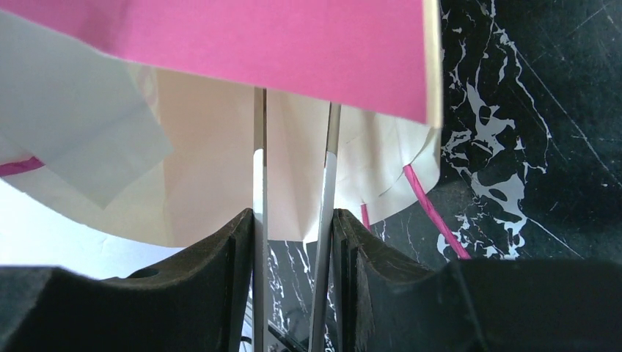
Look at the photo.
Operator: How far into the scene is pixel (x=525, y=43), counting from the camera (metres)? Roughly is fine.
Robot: About 0.14 m
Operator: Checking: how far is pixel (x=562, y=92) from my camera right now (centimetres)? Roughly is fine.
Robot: About 13 cm
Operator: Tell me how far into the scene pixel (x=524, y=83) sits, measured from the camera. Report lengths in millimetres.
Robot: About 146 mm
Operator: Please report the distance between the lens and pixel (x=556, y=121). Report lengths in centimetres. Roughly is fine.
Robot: About 14 cm
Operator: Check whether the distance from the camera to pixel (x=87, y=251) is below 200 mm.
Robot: No
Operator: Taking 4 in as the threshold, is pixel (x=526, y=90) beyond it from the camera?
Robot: Yes
